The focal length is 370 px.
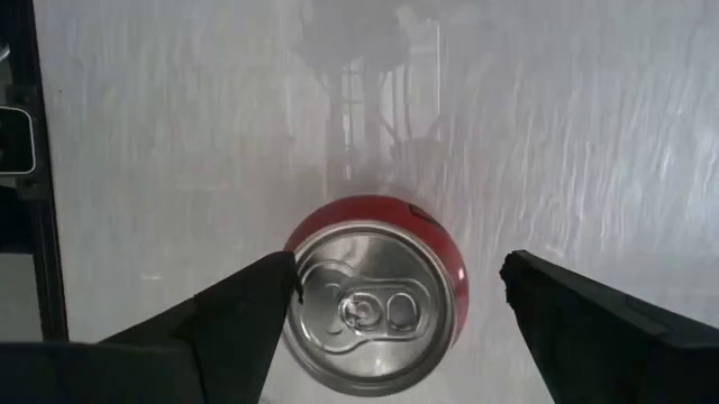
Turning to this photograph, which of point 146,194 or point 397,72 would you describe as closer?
point 397,72

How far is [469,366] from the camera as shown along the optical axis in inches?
9.40

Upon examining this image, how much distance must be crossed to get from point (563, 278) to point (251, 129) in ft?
0.685

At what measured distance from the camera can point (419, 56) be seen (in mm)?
221

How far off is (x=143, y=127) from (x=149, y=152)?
1.7cm

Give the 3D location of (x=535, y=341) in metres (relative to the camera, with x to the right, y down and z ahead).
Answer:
(0.042, 0.035, 0.090)

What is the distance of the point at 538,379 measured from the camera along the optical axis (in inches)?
9.21

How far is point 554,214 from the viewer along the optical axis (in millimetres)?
221

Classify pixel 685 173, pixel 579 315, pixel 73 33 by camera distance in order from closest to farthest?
pixel 579 315 < pixel 685 173 < pixel 73 33

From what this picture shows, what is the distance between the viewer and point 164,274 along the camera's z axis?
26.2cm

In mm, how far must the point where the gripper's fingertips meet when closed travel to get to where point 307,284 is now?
30

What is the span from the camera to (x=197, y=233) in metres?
0.254

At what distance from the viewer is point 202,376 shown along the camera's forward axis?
6.1cm

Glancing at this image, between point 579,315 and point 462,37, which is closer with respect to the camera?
point 579,315

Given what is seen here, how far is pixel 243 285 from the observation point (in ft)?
0.262

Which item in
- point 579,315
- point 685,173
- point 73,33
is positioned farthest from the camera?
point 73,33

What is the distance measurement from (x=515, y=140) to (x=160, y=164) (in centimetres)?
23.6

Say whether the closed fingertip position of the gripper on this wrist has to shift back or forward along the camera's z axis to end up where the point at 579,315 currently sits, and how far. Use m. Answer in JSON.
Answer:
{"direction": "back", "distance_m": 0.035}

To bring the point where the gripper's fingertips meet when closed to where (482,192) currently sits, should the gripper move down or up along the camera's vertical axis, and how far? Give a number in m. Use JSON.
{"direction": "up", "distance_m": 0.024}

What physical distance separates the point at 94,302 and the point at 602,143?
36.8 cm

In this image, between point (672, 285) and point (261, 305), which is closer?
point (261, 305)

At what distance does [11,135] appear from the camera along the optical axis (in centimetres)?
24.4

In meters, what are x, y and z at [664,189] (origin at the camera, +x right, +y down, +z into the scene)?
(0.175, -0.008, 0.211)

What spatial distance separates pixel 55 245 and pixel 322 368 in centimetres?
26.8

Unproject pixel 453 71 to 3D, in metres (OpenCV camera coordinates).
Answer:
(0.052, -0.079, 0.220)

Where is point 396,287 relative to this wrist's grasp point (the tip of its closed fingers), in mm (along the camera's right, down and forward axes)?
(-2, 7, 1)

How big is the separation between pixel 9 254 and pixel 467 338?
0.342 m
